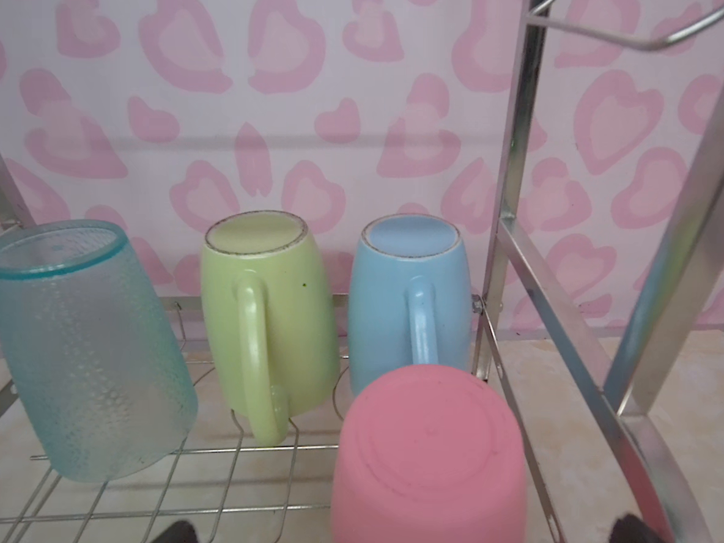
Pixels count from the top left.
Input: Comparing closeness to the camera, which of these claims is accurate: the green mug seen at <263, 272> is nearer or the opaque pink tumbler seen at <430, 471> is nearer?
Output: the opaque pink tumbler is nearer
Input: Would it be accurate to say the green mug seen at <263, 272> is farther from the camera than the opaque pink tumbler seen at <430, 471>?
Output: yes
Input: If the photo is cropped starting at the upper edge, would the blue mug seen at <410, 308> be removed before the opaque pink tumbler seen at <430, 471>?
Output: yes
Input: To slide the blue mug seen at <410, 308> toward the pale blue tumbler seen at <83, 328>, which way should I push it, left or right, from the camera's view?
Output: left
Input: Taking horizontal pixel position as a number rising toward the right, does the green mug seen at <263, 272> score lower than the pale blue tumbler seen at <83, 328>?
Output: no
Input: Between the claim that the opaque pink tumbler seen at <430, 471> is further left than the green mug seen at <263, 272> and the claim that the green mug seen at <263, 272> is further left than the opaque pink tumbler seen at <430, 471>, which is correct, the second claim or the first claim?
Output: the second claim
